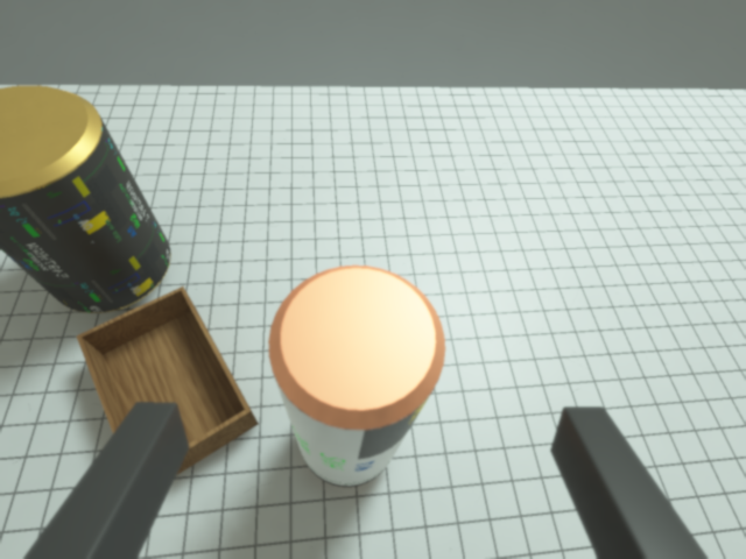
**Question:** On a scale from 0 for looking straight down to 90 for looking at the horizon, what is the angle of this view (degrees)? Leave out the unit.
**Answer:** 32

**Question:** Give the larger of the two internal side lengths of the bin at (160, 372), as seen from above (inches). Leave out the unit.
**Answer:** 3.3

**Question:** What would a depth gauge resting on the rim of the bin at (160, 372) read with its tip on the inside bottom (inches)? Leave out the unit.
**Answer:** 1.0

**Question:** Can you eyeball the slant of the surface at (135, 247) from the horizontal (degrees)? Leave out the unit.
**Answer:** 90

